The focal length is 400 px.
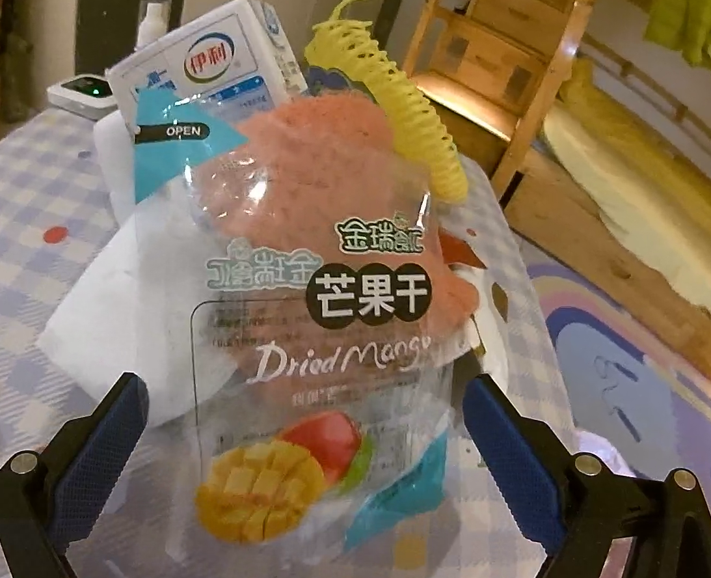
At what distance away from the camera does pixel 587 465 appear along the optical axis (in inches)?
2.77

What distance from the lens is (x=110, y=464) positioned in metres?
0.079

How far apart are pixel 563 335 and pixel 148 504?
1102 millimetres

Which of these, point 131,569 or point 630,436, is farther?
point 630,436

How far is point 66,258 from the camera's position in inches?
6.57

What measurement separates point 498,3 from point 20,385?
2.048 meters

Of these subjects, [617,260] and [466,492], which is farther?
[617,260]

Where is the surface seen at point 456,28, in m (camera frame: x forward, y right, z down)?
(1.294, 0.428, -0.996)

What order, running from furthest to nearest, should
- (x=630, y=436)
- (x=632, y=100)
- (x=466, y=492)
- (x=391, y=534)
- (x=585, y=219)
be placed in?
(x=632, y=100) → (x=585, y=219) → (x=630, y=436) → (x=466, y=492) → (x=391, y=534)

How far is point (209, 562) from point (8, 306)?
0.472ft

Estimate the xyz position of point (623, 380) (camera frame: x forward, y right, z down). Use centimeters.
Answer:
(94.8, 77.9, 26.7)

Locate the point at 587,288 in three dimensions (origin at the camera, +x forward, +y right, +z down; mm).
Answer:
(1234, 811, 8)

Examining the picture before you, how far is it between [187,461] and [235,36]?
0.475ft

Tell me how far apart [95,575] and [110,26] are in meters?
1.171

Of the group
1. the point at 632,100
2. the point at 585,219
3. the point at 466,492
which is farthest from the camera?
the point at 632,100

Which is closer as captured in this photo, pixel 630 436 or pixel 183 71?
pixel 183 71

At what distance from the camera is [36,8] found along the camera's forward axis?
0.650 m

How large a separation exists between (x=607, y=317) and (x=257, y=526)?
137.0cm

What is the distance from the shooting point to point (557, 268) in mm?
1258

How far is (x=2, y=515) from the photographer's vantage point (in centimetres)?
4.1

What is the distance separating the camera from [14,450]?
97mm

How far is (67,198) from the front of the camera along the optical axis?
0.648 feet

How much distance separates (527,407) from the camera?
0.646ft
